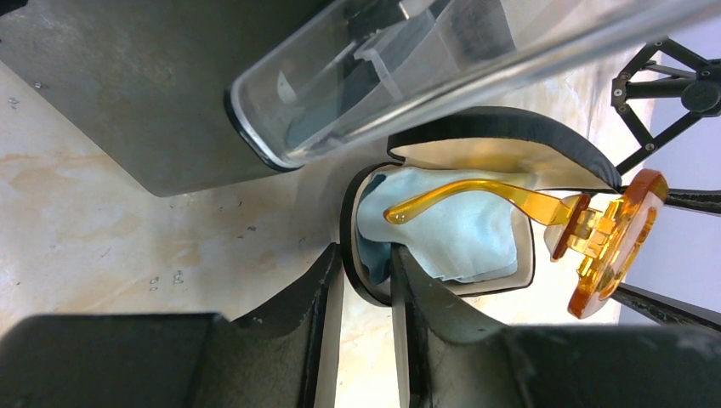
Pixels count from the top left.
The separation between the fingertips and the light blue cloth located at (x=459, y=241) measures 5 cm.
